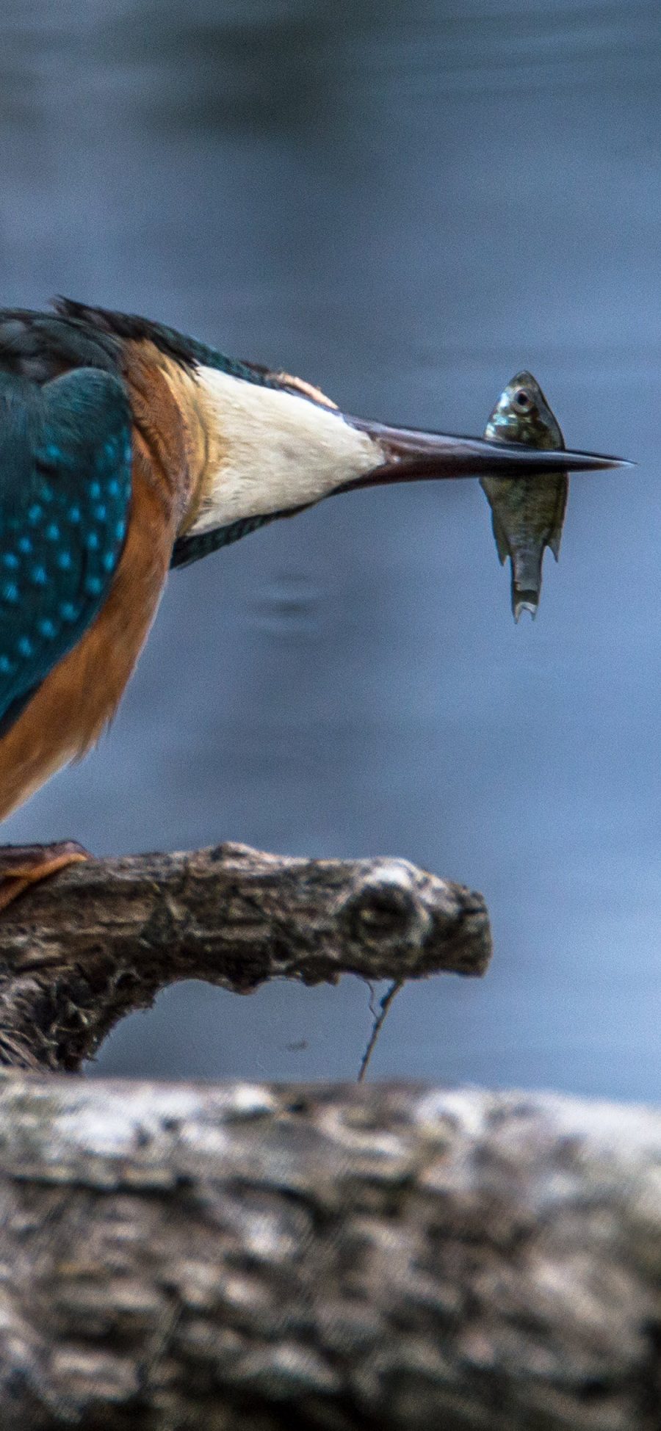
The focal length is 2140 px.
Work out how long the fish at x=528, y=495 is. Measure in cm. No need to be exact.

It's 4 cm long.

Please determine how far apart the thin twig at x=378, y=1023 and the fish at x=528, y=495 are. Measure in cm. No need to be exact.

That's roughly 10 cm.

